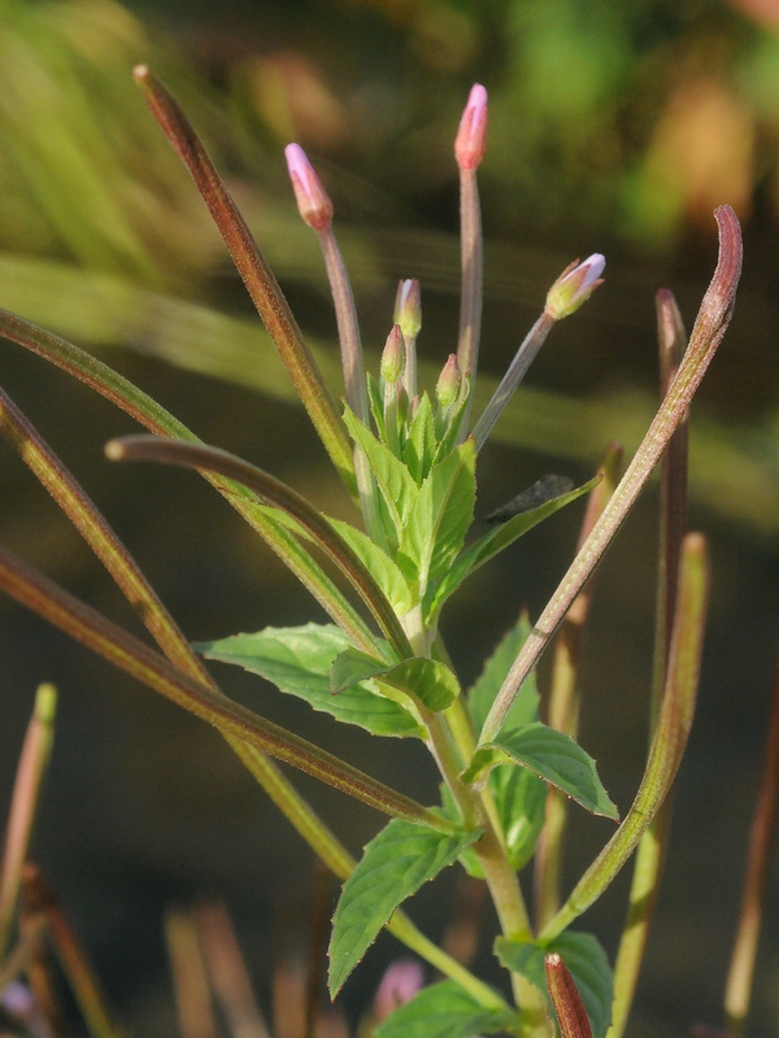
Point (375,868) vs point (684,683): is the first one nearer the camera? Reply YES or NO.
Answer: NO
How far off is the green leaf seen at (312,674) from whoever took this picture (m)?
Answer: approx. 0.134 metres
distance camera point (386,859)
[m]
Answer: approx. 0.129 metres
